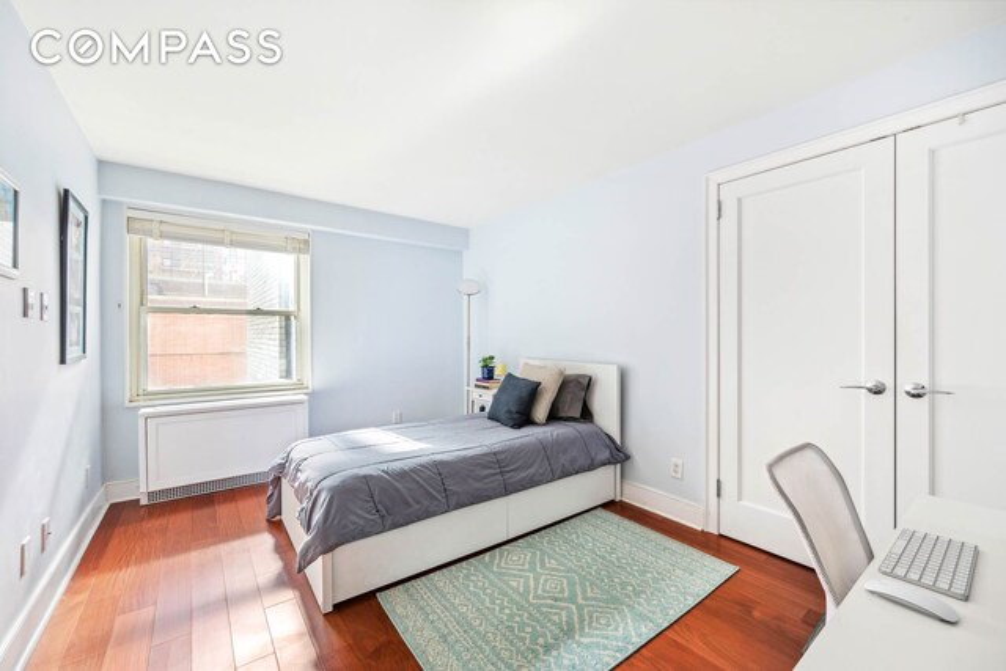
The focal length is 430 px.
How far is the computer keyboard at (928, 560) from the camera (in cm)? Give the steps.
Opposite edges: (889, 547), (974, 576)
Real span ≈ 20.0 cm
Span in pixels = √((974 - 889)² + (576 - 547)²) = 90 px
Depth = focal length × real span / span in pixels = 430 × 20.0 / 90 = 95.6 cm
